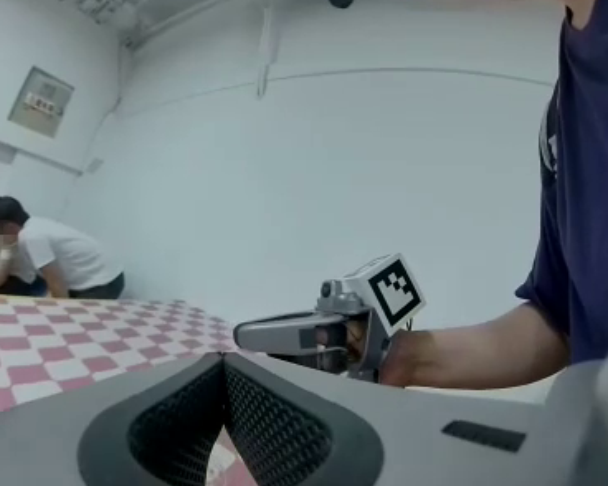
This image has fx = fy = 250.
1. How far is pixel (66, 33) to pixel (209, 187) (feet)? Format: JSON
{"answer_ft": 7}
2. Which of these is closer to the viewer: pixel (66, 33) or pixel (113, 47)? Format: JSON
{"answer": "pixel (66, 33)"}
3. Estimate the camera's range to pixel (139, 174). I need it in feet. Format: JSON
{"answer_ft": 5}
